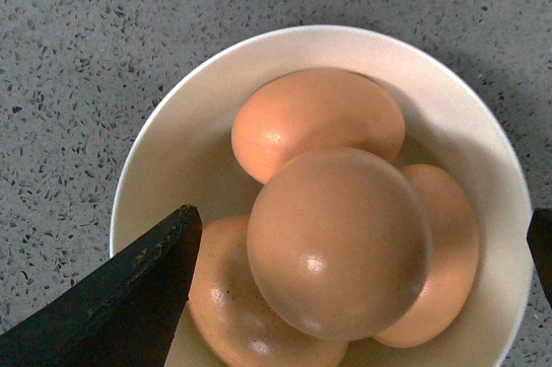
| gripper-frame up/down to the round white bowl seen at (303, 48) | 28 millimetres up |
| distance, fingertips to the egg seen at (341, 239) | 21 millimetres |
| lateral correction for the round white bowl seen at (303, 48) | left |
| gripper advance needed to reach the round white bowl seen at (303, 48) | 46 millimetres |
